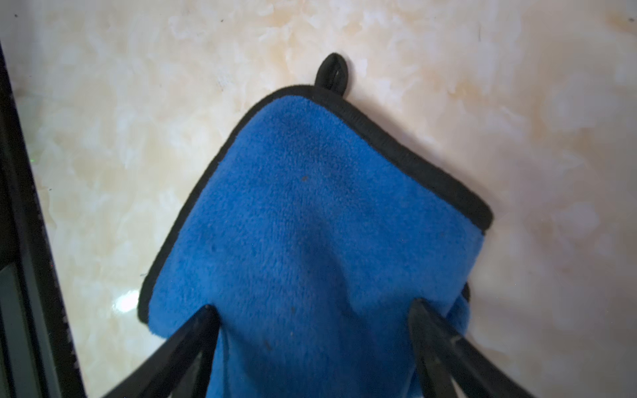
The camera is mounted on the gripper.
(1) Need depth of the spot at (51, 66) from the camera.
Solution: 210 millimeters
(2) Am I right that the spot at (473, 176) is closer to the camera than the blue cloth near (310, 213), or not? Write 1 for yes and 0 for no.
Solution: 0
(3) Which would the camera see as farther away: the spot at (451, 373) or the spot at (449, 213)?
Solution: the spot at (449, 213)
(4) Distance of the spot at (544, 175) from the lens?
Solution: 120 millimeters
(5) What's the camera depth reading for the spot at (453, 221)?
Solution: 100 millimeters
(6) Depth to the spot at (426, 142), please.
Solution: 132 millimeters
